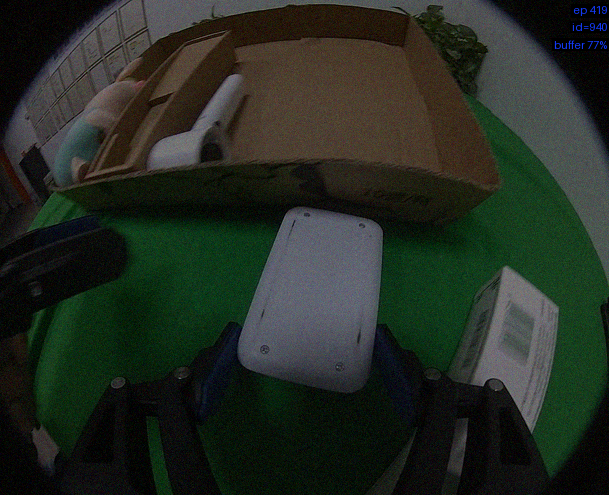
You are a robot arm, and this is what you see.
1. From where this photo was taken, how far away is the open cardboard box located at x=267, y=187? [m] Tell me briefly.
Roughly 0.132 metres.
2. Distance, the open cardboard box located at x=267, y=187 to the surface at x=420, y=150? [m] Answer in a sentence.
My estimate is 0.136 metres.
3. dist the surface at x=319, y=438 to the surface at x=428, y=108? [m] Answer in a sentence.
I get 0.284 metres.
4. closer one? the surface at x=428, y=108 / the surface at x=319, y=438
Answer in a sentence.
The surface at x=319, y=438 is the nearer one.
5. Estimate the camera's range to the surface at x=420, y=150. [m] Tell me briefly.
Estimated at 0.168 metres.
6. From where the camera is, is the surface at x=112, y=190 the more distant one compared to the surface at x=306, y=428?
yes
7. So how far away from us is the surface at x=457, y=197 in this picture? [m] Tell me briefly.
0.108 metres, roughly.
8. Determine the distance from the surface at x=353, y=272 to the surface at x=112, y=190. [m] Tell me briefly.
Roughly 0.196 metres in a straight line.
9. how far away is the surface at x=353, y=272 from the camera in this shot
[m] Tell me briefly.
About 0.117 metres.
